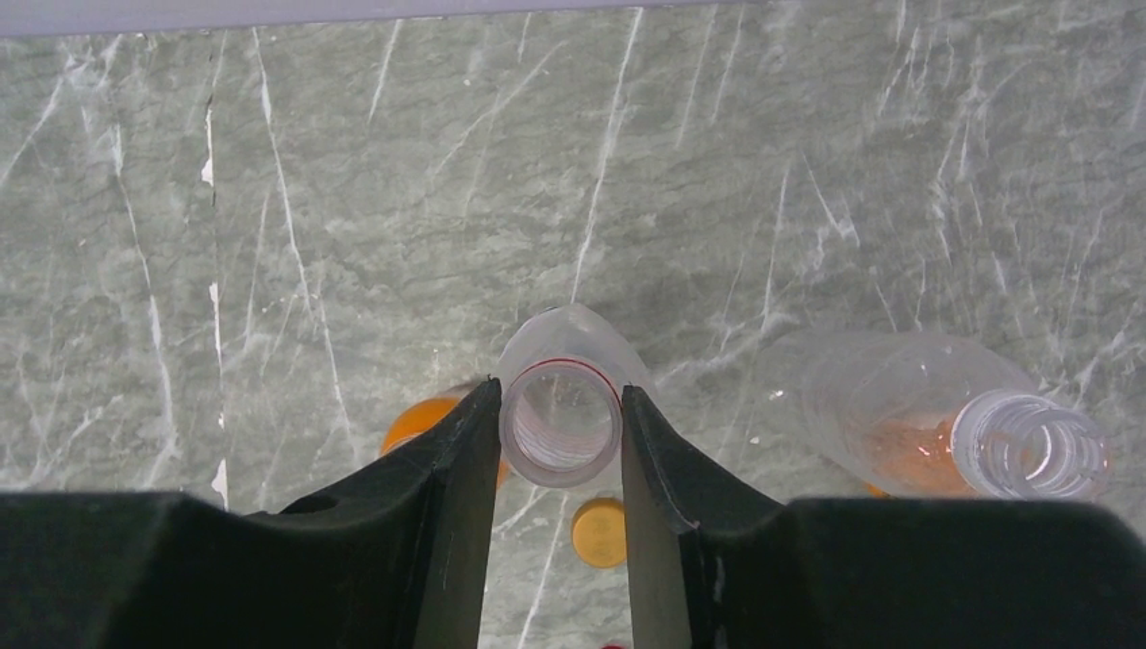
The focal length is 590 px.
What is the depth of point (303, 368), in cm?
36.6
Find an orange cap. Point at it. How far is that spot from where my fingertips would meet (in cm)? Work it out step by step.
Where the fingertips would meet: at (560, 395), depth ≈ 14.9 cm
Orange cap: at (599, 519), depth ≈ 35.3 cm
Ahead = object depth - fingertip depth = 35.3 - 14.9 = 20.4 cm
Right of the fingertips ≈ 1.5 cm
Down from the fingertips ≈ 10.1 cm
Distance = √(ahead² + right² + down²) = √(20.4² + 1.5² + 10.1²) = 22.8 cm
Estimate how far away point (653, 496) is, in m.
0.079
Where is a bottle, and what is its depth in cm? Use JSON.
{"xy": [920, 411], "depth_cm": 19.2}
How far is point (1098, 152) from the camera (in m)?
0.355
